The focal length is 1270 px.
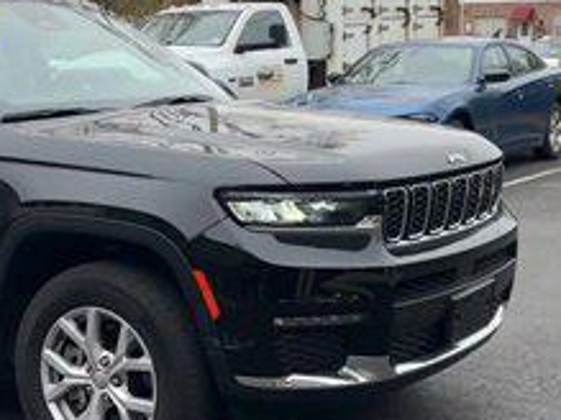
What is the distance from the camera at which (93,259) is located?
15.0 feet

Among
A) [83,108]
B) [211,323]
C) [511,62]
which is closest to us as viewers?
[211,323]

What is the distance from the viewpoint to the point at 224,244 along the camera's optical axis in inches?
163

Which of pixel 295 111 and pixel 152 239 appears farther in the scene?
pixel 295 111

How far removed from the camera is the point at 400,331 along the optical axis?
435cm

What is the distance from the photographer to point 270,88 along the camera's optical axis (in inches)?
623

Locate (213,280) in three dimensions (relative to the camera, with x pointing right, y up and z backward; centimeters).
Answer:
(-22, -23, -414)

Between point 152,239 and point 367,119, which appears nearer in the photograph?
point 152,239

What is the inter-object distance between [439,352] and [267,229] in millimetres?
853

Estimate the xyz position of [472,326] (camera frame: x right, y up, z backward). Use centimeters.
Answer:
(71, -43, -482)

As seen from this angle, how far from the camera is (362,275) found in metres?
4.20

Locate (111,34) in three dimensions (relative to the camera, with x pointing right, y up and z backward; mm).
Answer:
(-777, 807, -5836)

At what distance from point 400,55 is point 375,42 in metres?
5.55

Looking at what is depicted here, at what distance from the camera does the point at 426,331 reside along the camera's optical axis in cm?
451

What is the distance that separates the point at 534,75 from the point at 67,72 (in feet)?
34.7

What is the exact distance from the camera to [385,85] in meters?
13.4

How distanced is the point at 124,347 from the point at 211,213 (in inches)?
23.5

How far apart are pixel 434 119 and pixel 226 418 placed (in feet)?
26.1

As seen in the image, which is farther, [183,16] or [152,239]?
[183,16]

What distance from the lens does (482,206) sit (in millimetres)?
5092

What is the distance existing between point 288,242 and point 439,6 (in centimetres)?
1789

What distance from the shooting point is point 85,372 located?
4.45 meters

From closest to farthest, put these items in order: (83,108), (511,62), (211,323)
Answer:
1. (211,323)
2. (83,108)
3. (511,62)
